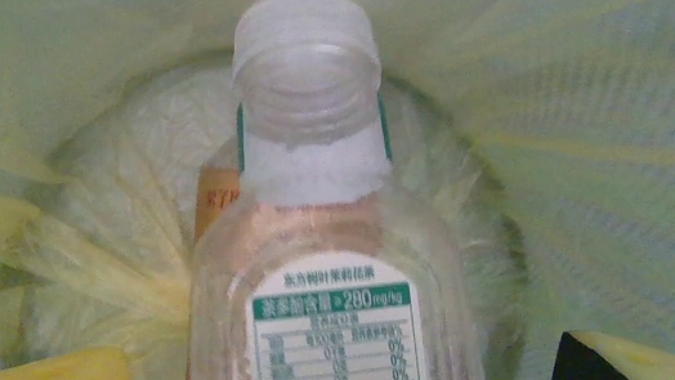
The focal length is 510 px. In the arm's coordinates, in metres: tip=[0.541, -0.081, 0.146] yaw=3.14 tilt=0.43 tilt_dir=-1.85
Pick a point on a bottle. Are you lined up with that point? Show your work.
Bottle: at (316, 286)
Spot straight below the gripper: (338, 351)
Gap right in the picture ≈ -0.004 m
Gap up in the picture ≈ 0.013 m
Picture right, in the arm's axes = (cos(yaw), sin(yaw)) = (cos(3.14), sin(3.14)) = (-1.000, 0.002)
Picture up, in the arm's axes = (-sin(yaw), cos(yaw)) = (-0.002, -1.000)
Move = gap right × picture right + gap up × picture up = -0.004 × (-1.000, 0.002) + 0.013 × (-0.002, -1.000) = (0.004, -0.013) m
New position = tip + move = (0.541, -0.081) + (0.004, -0.013) = (0.545, -0.094) m
Length of the move = √(0.004² + (-0.013)²) = 0.014 m
Lined up (within 0.02 m)? 0.014 < 0.02, so yes
